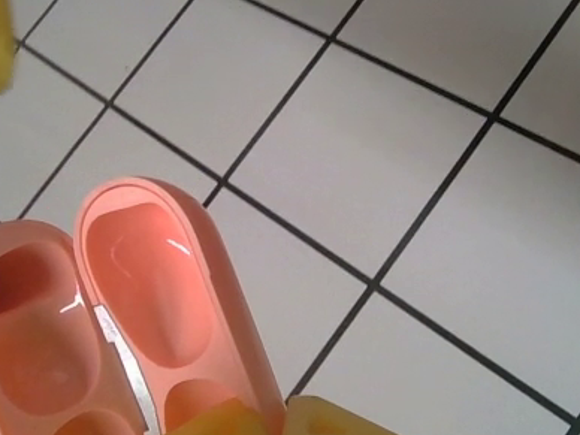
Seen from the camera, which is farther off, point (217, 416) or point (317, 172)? point (317, 172)
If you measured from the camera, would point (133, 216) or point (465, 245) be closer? point (133, 216)
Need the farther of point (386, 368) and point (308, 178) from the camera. point (308, 178)
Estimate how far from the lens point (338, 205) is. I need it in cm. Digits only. 29.7
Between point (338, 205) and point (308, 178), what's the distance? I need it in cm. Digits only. 2.2
